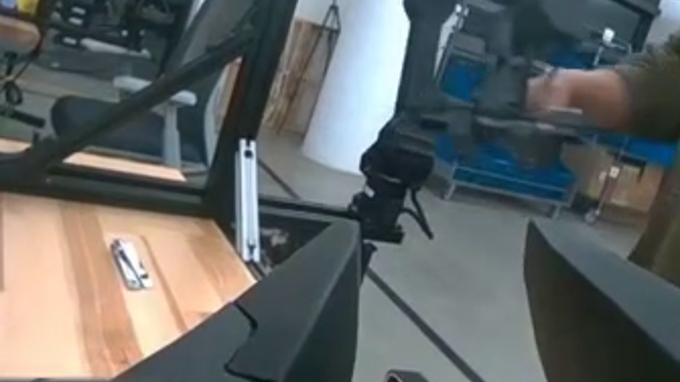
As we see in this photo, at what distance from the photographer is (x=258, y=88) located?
30.91 inches

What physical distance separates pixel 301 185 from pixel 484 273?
1260 mm

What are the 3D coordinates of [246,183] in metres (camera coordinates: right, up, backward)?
(-0.108, 0.010, -0.784)

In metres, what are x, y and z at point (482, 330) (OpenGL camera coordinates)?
(0.636, -0.612, -2.943)

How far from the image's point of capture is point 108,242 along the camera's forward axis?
0.670 meters

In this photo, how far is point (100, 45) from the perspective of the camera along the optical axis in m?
2.560

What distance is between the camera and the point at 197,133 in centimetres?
217.1

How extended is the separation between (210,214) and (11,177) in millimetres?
219

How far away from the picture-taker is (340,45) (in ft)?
15.676

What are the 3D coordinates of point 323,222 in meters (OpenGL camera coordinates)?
(-0.020, -0.040, -0.901)

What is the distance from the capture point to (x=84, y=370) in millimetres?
471

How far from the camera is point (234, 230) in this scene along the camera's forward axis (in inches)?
31.29

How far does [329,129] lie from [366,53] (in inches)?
24.54

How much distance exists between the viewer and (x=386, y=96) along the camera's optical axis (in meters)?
4.560

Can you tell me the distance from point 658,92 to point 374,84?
4006 millimetres

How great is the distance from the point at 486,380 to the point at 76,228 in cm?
210.3

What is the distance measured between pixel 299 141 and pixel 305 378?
16.919ft

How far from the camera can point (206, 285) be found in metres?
0.646
